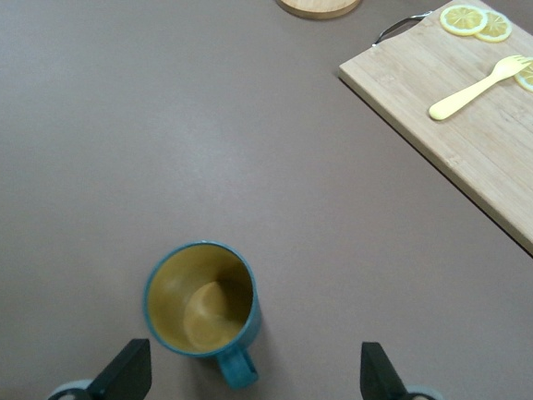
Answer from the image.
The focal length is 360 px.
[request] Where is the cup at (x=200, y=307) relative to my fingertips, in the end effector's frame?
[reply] Left 2.6in / down 1.3in / forward 7.1in.
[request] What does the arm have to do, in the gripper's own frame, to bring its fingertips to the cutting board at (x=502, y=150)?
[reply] Right 10.2in / up 4.9in / forward 9.6in.
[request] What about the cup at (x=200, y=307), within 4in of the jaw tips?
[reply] No.
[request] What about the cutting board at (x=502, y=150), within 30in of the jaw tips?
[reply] Yes.
